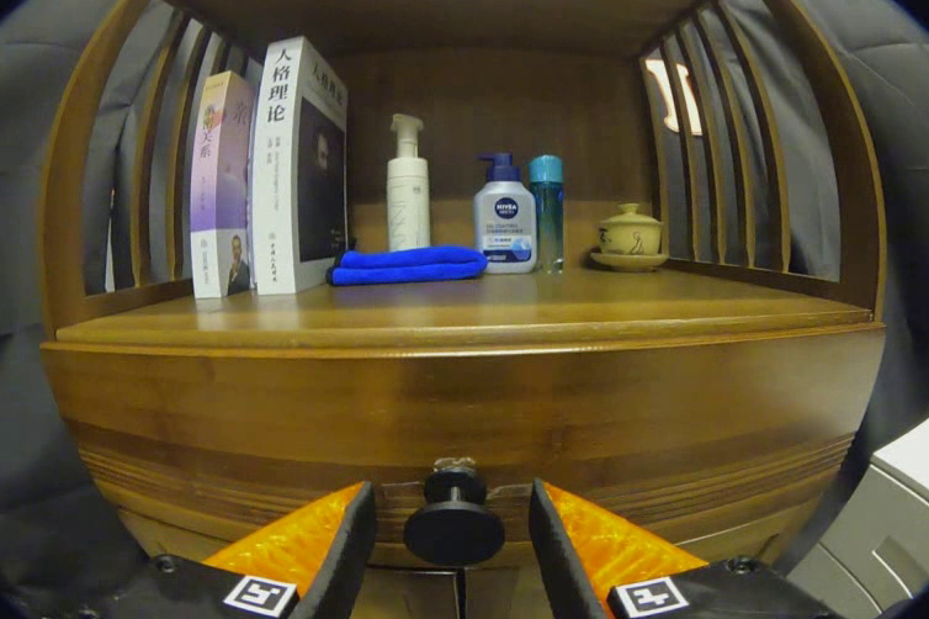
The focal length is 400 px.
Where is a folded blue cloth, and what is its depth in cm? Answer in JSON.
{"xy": [408, 265], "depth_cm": 33.5}
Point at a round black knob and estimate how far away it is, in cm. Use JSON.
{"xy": [454, 520], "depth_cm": 11.4}
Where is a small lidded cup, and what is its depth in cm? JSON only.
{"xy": [630, 234], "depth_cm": 37.9}
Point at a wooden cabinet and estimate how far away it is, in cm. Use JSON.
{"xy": [454, 412], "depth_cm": 15.1}
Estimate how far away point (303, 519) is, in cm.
10.8
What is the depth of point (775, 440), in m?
0.158
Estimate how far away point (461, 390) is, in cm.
14.9
